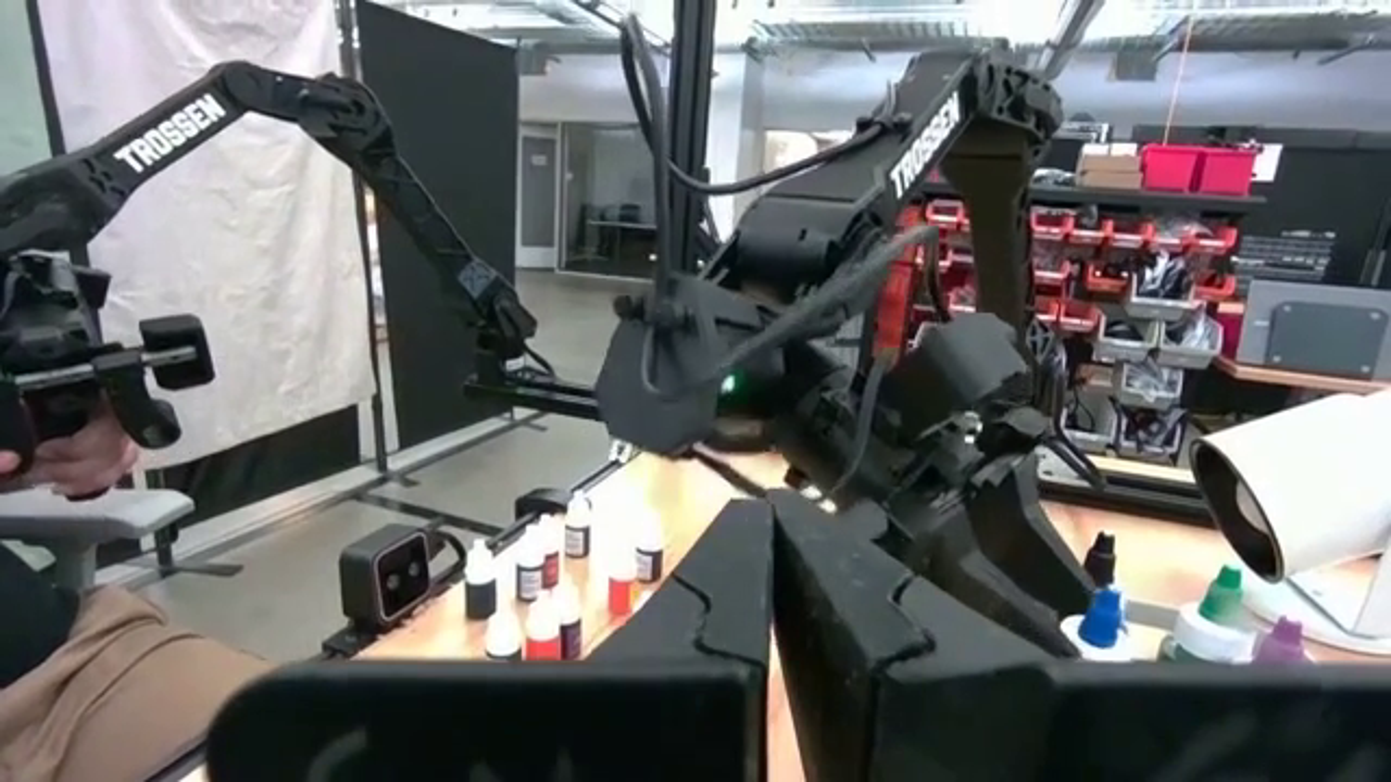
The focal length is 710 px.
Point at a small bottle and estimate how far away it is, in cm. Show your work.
Position in the image: (481, 568)
Endpoints: (481, 539), (481, 620)
Size in pixels = 620 - 539 = 81 px
Actual size ≈ 5.0 cm
Depth = focal length · actual size / size in pixels = 710 · 5.0 / 81 = 43.8 cm
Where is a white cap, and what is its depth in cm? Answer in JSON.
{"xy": [505, 633], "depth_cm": 36.9}
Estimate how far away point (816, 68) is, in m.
4.581
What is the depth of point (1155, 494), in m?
0.670
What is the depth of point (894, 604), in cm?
6.8
